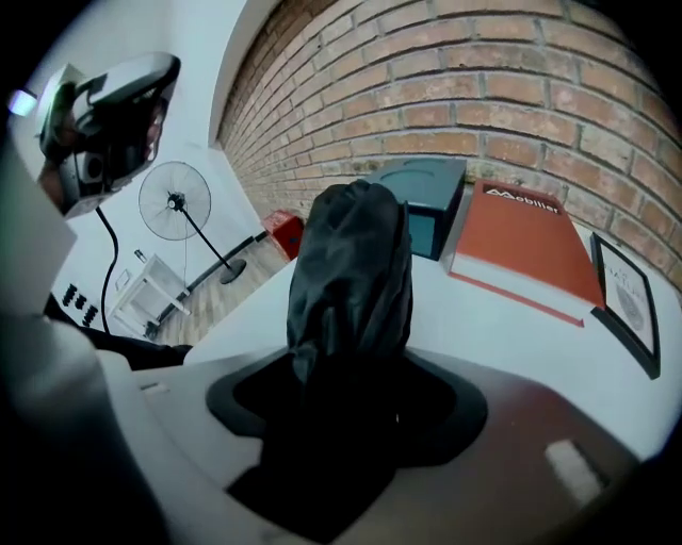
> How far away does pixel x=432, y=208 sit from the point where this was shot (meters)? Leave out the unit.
0.139
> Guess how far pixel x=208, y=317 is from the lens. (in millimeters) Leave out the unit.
1330
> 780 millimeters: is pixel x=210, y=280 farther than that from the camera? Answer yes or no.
Yes.
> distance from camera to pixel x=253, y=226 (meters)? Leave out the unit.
2.118
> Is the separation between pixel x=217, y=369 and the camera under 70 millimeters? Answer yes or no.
No.
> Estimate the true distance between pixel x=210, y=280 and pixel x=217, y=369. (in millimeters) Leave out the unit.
2418
